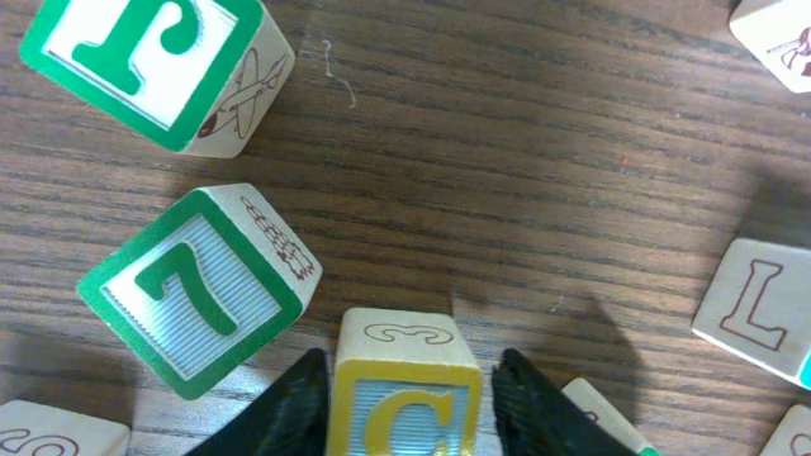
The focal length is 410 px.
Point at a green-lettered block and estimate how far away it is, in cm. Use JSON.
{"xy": [204, 286], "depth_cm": 7.3}
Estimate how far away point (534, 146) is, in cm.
10.7
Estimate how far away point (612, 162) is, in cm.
11.0
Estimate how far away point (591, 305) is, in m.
0.114
